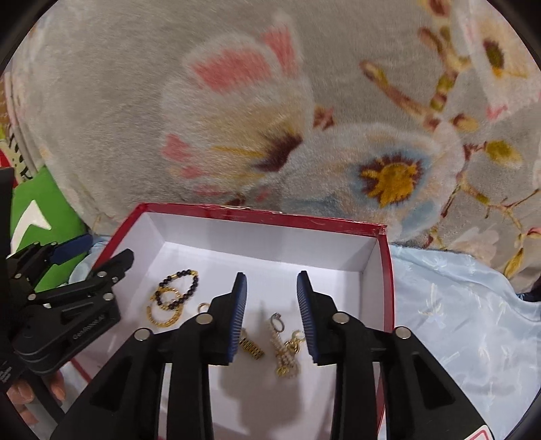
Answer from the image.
### Could you tell me how far apart pixel (275,101) and pixel (313,315) really are?
approx. 162 mm

### Camera-to-pixel (423,258) range?
approx. 241 mm

### Is pixel (313,315) set back farther from the camera than pixel (262,387)? Reply YES or NO.
NO

### Nearer to camera: pixel (275,101), or pixel (177,239)?
pixel (275,101)

### Distance of pixel (262,81) from camera < 200 mm? Reply YES or NO.
YES

### Please tell me the depth of pixel (327,374) as seen from the camera.
approx. 173 mm

### Tell me the distance between pixel (423,258) and pixel (327,374).
approx. 203 mm

### Straight-line distance, pixel (262,387) to pixel (177,239)?
approx. 247 mm

